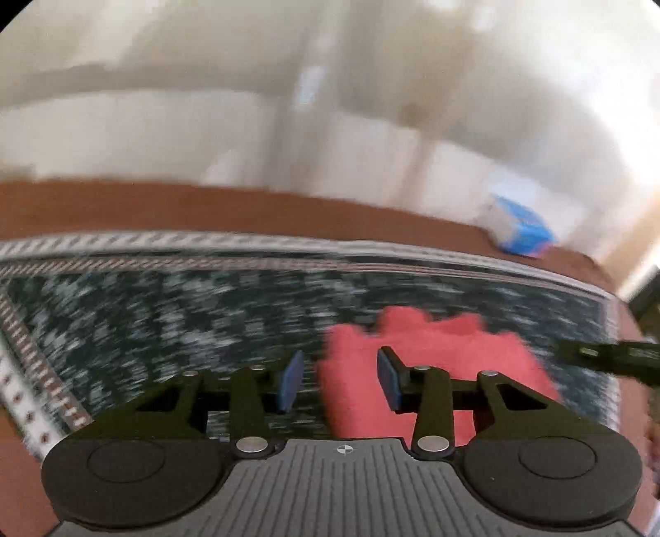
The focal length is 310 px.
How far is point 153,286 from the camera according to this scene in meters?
0.210

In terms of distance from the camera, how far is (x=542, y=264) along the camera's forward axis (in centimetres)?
47.9

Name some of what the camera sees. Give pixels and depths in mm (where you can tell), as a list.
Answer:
- dark patterned cloth [165, 314]: 200 mm
- pink garment [434, 360]

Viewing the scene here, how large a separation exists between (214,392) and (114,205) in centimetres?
28.1

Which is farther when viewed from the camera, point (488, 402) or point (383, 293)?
point (383, 293)

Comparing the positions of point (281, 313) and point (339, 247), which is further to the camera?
point (339, 247)

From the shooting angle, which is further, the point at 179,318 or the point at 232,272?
the point at 232,272

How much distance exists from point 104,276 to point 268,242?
0.155 meters

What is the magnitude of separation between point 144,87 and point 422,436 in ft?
1.192

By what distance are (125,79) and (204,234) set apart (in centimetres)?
20.0

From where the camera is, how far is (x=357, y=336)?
241 mm

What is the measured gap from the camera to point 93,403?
13.7 cm

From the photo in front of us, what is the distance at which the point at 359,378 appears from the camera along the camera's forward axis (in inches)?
8.17

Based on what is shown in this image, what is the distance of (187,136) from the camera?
0.284 m

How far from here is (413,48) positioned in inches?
10.49

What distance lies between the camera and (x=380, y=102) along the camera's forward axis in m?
0.313

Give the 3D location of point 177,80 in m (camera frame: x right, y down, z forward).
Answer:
(-0.168, -0.203, 0.234)

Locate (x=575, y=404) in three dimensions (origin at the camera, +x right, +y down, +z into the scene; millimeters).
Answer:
(286, 153, 276)
